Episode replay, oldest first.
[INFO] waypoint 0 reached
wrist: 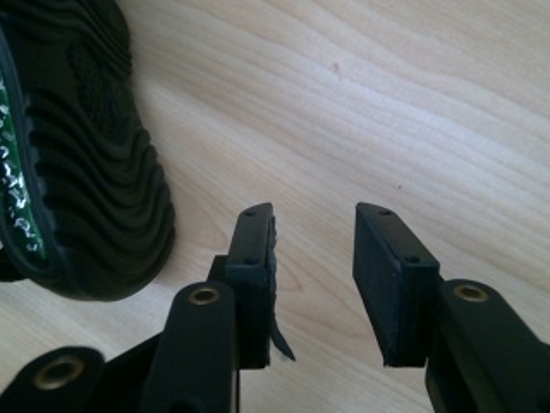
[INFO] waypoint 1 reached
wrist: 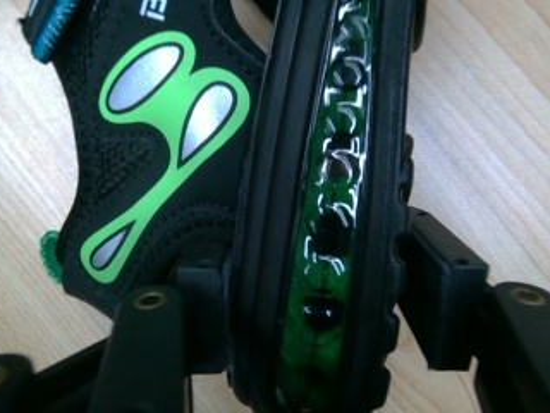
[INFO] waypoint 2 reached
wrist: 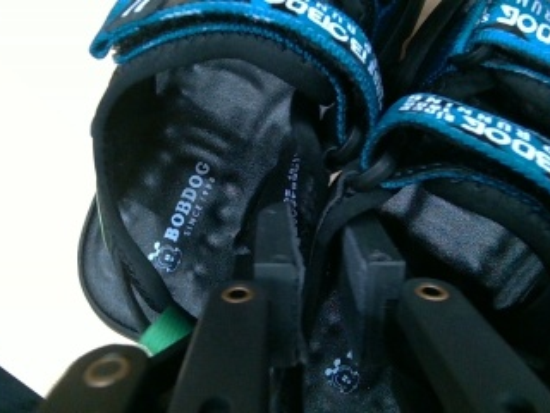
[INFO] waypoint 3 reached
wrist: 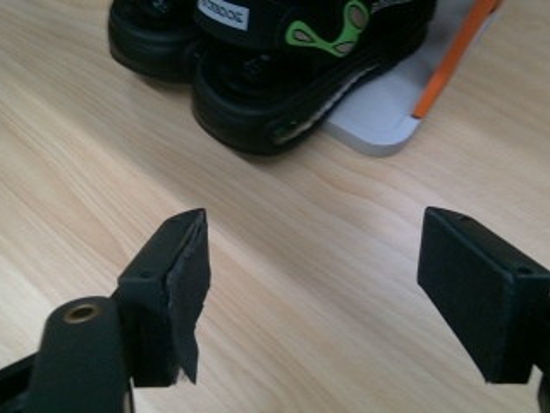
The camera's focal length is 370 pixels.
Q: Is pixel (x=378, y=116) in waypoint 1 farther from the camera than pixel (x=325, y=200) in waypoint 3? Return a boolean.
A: False
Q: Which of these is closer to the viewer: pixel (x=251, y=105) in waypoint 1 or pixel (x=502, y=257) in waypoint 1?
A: Pixel (x=251, y=105) in waypoint 1
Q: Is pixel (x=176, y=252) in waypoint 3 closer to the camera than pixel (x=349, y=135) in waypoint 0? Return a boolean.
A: True
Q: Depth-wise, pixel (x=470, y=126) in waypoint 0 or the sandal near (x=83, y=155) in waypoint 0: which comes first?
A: The sandal near (x=83, y=155) in waypoint 0
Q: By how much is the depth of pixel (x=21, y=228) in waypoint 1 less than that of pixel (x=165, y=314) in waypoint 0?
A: 4.4cm
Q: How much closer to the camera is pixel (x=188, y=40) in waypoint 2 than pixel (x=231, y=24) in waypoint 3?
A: 6.9cm
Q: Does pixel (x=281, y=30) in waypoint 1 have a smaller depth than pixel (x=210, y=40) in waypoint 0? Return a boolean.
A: True
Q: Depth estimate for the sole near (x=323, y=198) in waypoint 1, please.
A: 6.3cm
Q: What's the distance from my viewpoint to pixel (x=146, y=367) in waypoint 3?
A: 7.3cm
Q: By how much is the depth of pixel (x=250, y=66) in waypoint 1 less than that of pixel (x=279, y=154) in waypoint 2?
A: 6.5cm
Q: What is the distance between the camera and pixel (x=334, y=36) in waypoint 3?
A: 18.0cm
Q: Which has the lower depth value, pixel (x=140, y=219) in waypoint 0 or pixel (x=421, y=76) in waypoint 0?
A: Pixel (x=140, y=219) in waypoint 0
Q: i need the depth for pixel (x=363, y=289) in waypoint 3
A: 19.3cm
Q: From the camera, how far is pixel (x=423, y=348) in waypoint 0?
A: 7.6cm
